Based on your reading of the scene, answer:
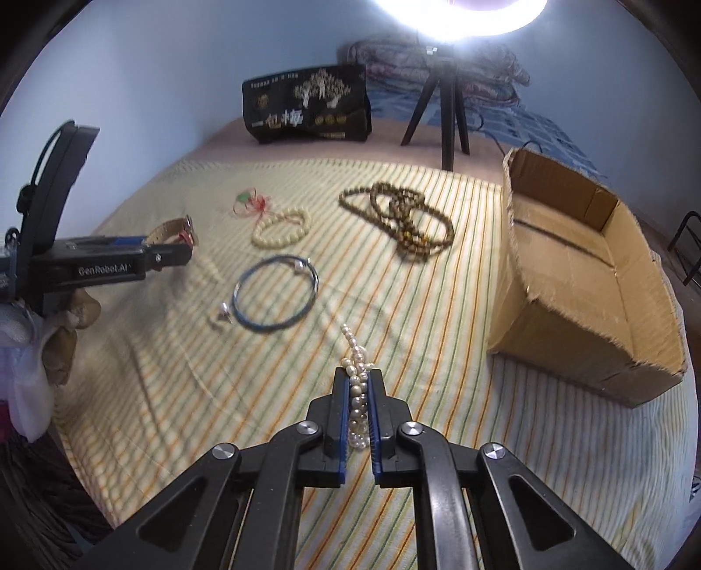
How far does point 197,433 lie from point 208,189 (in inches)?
12.78

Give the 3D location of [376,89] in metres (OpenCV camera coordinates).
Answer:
(0.097, -0.900, 0.861)

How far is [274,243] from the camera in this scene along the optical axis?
0.229 metres

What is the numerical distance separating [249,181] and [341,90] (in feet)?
0.718

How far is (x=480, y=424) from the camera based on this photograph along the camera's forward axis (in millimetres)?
132

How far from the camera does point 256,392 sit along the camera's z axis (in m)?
0.152

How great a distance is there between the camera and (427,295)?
189 mm

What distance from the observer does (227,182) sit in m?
0.323

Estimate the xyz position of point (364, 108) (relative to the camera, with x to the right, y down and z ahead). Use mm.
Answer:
(18, -314, 350)

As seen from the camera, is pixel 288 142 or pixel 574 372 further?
pixel 288 142

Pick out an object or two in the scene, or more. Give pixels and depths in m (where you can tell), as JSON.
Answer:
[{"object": "pearl strand", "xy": [357, 394]}, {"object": "tripod", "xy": [447, 109], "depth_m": 0.273}, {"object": "open cardboard box", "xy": [583, 280], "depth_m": 0.184}]

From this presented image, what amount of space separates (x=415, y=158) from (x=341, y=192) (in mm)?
157

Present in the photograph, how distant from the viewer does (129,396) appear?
0.483 feet

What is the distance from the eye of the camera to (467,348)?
16.2 cm

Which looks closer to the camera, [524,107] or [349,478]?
[349,478]

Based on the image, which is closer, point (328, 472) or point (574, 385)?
point (328, 472)

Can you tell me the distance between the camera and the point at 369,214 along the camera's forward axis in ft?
0.810

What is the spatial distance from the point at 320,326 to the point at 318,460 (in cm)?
11.5
